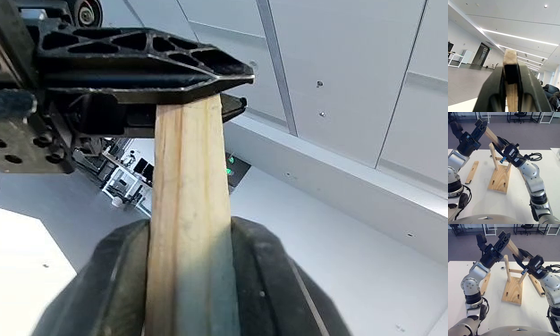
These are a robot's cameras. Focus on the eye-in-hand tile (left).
> How far is the bar at (185,228) from where the picture was taken (millimeters)?
89
> How far is the surface at (190,168) from where the picture was taken (millimeters)?
103
> How far is the surface at (277,289) from where the picture was taken (millimeters)?
59
> How far is the surface at (162,35) from where the picture was taken (millimeters)?
116
> How far is the surface at (211,184) from where the picture was taken (millimeters)?
101
